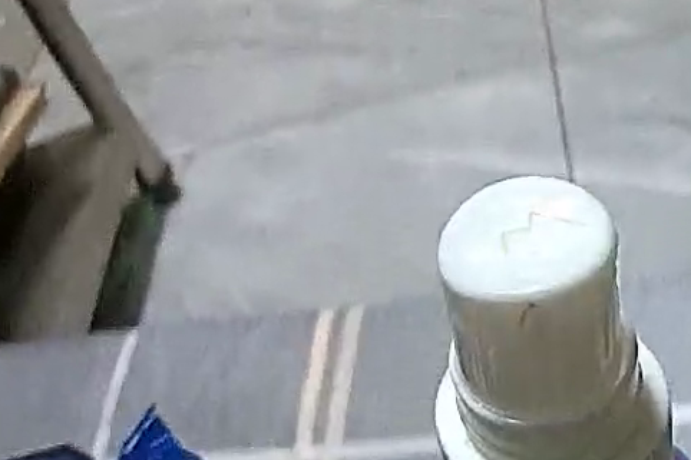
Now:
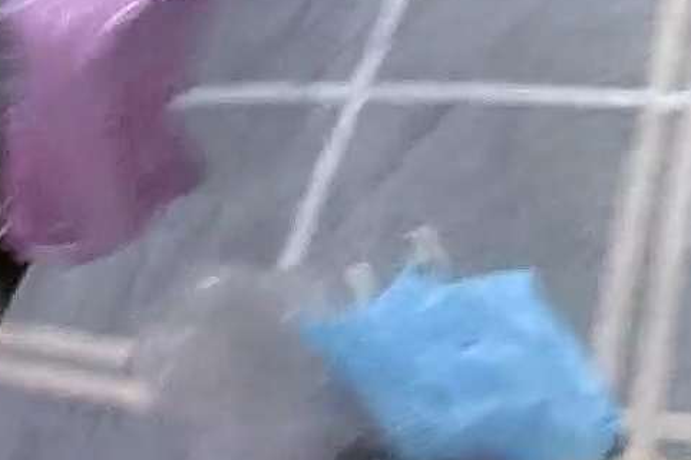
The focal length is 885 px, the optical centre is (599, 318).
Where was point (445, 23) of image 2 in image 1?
[152, 394]
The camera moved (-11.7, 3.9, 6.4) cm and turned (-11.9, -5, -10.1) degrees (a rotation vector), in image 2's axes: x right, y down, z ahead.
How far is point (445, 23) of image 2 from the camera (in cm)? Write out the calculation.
In image 1: (152, 394)
Lens distortion: too large to triangulate
Depth by eye ≈ 33.5 cm
